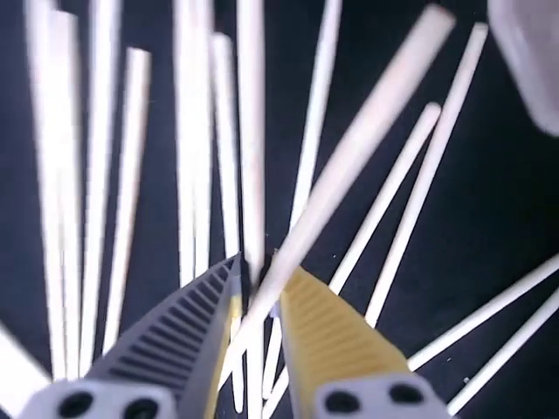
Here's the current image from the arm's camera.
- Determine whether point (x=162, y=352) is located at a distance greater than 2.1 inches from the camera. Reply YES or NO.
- YES
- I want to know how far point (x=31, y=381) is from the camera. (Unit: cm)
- 19.1 centimeters
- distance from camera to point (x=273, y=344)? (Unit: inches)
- 7.2 inches
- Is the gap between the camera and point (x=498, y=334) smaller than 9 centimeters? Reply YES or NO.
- NO
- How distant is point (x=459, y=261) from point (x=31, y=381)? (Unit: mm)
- 210 millimeters
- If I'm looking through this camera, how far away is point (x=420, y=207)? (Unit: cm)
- 16.0 centimeters
